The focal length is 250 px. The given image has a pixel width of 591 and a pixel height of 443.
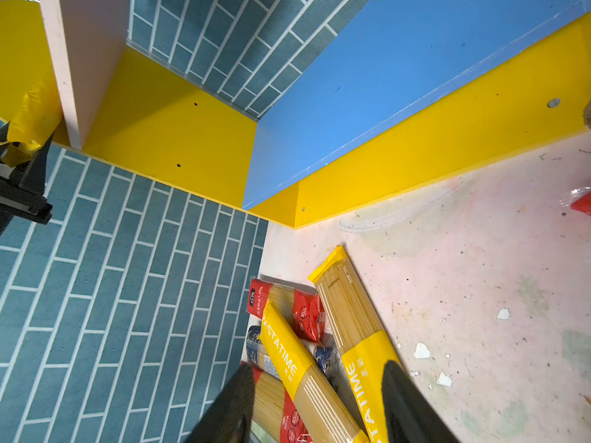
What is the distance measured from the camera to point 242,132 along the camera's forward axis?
0.562m

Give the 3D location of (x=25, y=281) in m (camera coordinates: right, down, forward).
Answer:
(-0.507, 0.107, 0.509)

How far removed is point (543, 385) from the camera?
0.202 m

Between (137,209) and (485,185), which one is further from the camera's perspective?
(137,209)

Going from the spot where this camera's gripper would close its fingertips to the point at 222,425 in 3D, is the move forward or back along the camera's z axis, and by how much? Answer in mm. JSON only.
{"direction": "back", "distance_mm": 24}

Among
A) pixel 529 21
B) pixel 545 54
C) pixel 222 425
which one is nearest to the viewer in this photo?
pixel 222 425

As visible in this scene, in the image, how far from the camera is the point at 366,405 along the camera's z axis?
0.996 feet

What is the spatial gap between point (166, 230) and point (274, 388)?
433 millimetres

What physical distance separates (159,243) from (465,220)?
64.2 centimetres

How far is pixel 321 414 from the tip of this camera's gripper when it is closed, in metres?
0.331

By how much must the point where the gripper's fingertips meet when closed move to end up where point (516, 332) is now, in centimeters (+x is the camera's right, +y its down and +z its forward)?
(21.3, 4.8, 13.6)

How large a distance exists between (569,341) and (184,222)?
71.8 cm

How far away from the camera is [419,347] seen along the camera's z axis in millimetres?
300

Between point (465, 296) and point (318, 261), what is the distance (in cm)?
27.6

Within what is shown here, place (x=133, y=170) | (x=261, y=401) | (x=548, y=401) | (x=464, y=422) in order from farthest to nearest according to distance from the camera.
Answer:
(x=261, y=401) > (x=133, y=170) > (x=464, y=422) > (x=548, y=401)

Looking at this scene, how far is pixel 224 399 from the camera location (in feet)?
0.244

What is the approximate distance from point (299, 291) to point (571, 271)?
38.9cm

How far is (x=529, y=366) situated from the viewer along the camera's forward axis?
214mm

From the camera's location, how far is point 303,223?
57.1cm

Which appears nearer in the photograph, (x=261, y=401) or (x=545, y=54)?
(x=545, y=54)

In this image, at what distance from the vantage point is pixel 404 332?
0.322 m

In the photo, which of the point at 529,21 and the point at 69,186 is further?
the point at 69,186

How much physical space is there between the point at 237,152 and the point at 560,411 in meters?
0.575

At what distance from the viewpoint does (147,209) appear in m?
0.632

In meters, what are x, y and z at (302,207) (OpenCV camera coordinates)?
(0.020, -0.028, 0.590)

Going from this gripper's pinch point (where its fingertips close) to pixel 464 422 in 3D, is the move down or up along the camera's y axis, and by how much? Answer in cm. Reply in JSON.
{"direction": "down", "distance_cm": 14.3}

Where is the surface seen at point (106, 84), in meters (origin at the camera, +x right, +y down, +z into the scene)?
(-0.291, -0.198, 0.421)
